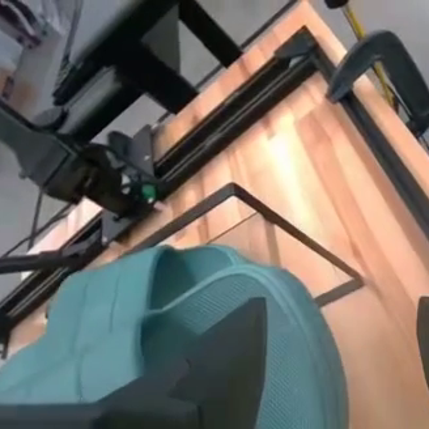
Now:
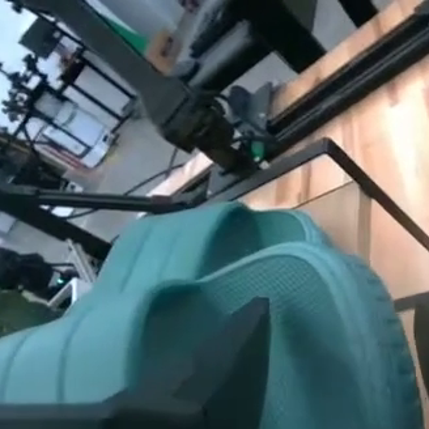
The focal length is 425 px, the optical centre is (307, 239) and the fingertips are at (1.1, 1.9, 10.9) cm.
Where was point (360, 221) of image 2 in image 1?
[269, 246]
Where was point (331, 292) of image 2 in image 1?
[275, 298]
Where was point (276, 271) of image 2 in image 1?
[229, 289]
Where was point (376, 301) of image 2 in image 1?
[306, 302]
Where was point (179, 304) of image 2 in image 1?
[155, 331]
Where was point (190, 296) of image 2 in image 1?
[161, 323]
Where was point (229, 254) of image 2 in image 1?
[169, 288]
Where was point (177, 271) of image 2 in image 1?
[126, 311]
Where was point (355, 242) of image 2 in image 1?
[268, 263]
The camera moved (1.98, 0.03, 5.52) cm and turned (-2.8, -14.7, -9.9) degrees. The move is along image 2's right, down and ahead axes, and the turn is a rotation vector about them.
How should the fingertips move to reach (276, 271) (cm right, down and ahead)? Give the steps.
Same point in image 1: (229, 289)
Lens distortion: small
With the camera's turn undone = (229, 289) rotated by (2.8, 14.7, 9.9) degrees = (333, 263)
Shift in x = 333 - 276 = 57 px
Pixels from centre = 333 - 307 = 26 px
Depth = (focal length * move right - pixels from centre * move ahead) / shift = (425 * 1.98 - 26 * 5.52) / 57 = (841.5 - 143.52) / 57 = 697.98 / 57 = 12.2 cm
Right of the camera = (x - centre x) * depth / focal length = (276 - 307) * 12.2 / 425 = -0.9 cm
Down from the camera = (y - centre y) * depth / focal length = (271 - 239) * 12.2 / 425 = 0.9 cm
From the fingertips = (right, down, depth) - fingertips = (-0.9, 0.9, 12.2) - (1.1, 1.9, 10.9) = (-2.0, -1.0, 1.3) cm
Between the fingers? no
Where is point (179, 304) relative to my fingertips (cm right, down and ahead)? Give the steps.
Same point in image 1: (155, 331)
Lens distortion: small
With the camera's turn undone = (155, 331) rotated by (2.8, 14.7, 9.9) degrees = (260, 288)
Shift in x = 260 - 179 = 81 px
Pixels from centre = 260 - 307 = -47 px
Depth = (focal length * move right - pixels from centre * move ahead) / shift = (425 * 1.98 - (-47) * 5.52) / 81 = (841.5 - (-259.44)) / 81 = 1100.94 / 81 = 13.6 cm
Right of the camera = (x - centre x) * depth / focal length = (179 - 307) * 13.6 / 425 = -4.1 cm
Down from the camera = (y - centre y) * depth / focal length = (304 - 239) * 13.6 / 425 = 2.1 cm
From the fingertips = (right, down, depth) - fingertips = (-4.1, 2.1, 13.6) - (1.1, 1.9, 10.9) = (-5.2, 0.2, 2.7) cm
Between the fingers? no
